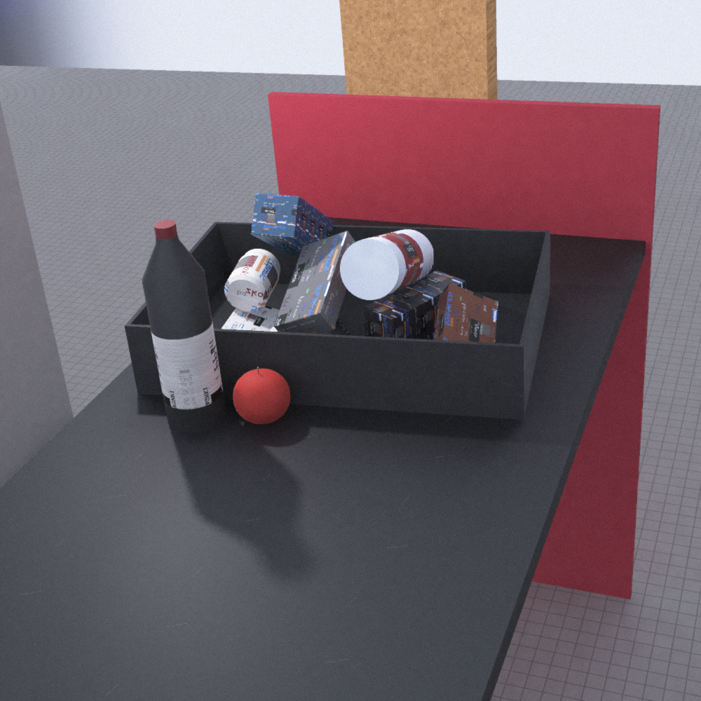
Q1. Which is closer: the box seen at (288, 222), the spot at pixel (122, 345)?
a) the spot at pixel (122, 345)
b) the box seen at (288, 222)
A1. b) the box seen at (288, 222)

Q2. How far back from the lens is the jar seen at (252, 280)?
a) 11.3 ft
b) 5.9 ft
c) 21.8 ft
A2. b) 5.9 ft

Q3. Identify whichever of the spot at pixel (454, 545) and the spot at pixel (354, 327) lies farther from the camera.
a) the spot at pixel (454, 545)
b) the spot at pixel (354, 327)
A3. b) the spot at pixel (354, 327)

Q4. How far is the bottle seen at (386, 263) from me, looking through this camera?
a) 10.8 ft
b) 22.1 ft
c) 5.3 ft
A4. c) 5.3 ft

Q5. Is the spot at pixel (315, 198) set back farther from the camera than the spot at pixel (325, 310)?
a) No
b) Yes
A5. b) Yes

